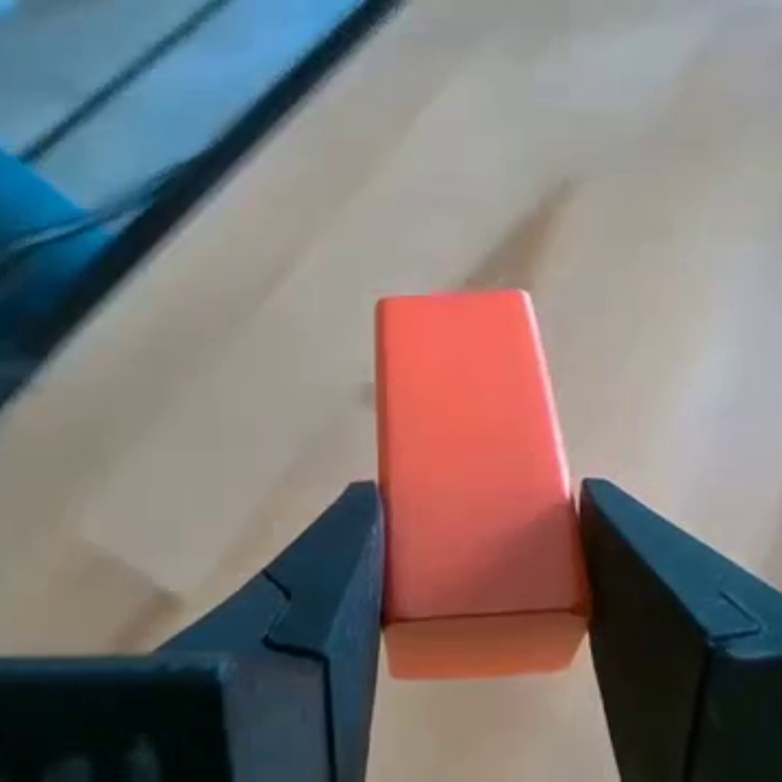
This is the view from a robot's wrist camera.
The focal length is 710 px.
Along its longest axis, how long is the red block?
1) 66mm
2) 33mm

1)

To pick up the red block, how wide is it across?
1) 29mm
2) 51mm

1)

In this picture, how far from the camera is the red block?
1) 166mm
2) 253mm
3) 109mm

3)

